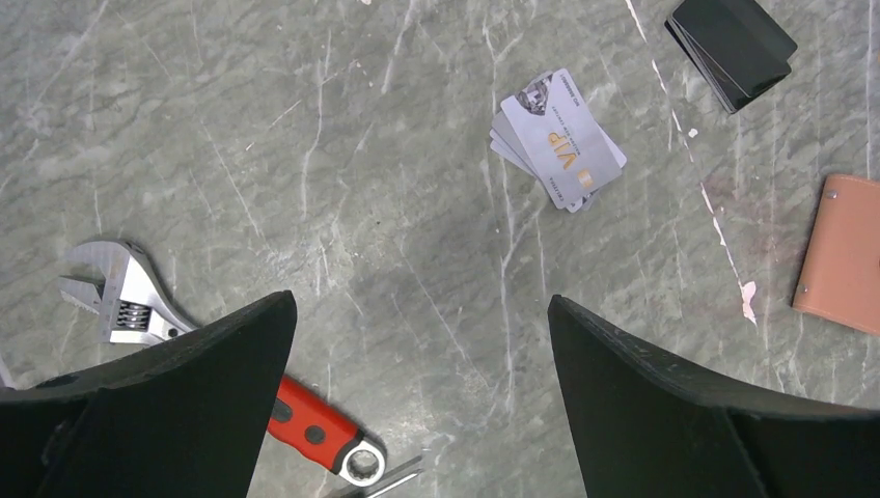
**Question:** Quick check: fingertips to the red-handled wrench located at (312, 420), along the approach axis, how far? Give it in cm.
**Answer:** Roughly 2.1 centimeters.

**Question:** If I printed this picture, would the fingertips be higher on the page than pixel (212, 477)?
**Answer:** Yes.

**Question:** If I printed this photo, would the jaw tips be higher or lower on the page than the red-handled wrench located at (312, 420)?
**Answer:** In the photo, the jaw tips appear higher than the red-handled wrench located at (312, 420).

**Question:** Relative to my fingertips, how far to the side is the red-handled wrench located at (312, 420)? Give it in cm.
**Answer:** Best guess: 7.9 centimeters to the left.

